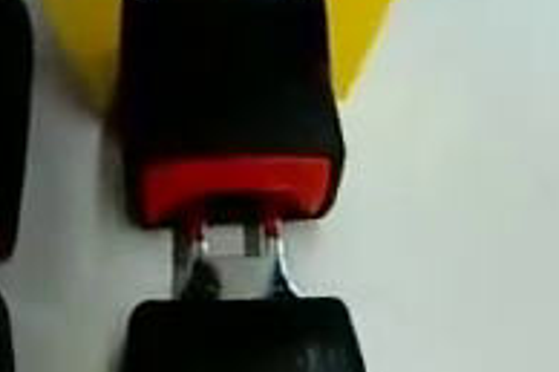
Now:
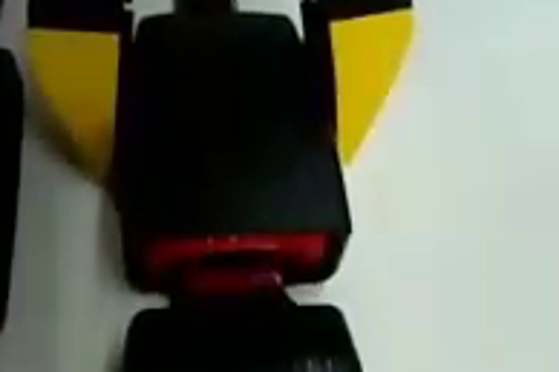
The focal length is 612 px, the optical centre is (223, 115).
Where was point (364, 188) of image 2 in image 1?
[359, 129]
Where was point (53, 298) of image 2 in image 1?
[60, 231]
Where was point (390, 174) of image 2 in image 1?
[382, 126]
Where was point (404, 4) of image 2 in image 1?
out of view
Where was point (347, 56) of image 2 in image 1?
out of view
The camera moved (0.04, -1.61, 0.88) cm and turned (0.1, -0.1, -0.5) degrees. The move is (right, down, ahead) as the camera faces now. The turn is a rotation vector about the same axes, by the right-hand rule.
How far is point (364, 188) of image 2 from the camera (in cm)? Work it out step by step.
Same point in image 1: (359, 129)
Lens distortion: small
Without the rotation = (359, 129) rotated by (-0.1, 0.1, 0.5) degrees = (360, 131)
Shift in y = 131 - 188 = -57 px
Pixels from centre = 131 - 115 = 16 px
Depth = (focal length * move down - pixels from centre * move ahead) / shift = (612 * (-1.61) - 16 * 0.88) / (-57) = (-985.32 - 14.08) / (-57) = -999.4 / (-57) = 17.5 cm
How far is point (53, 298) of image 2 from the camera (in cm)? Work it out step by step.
Same point in image 1: (60, 231)
Lens distortion: too large to triangulate
Depth ≈ 14.7 cm
